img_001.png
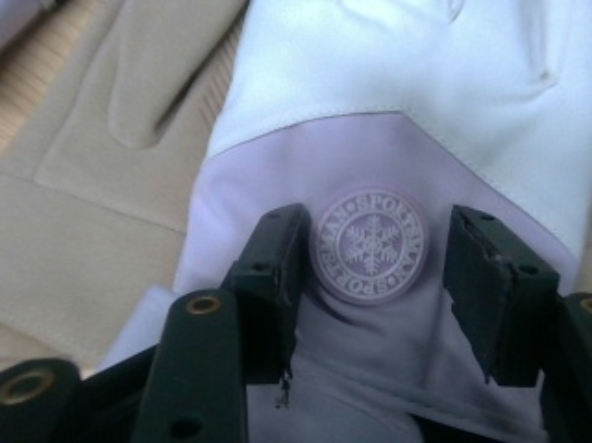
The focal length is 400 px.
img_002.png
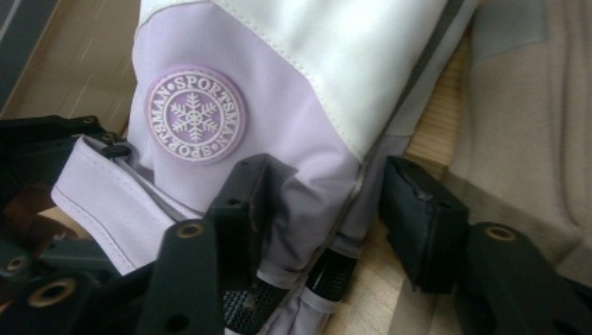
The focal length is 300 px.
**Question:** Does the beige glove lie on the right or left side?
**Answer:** Right

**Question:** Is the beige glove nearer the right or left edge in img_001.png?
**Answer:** Left

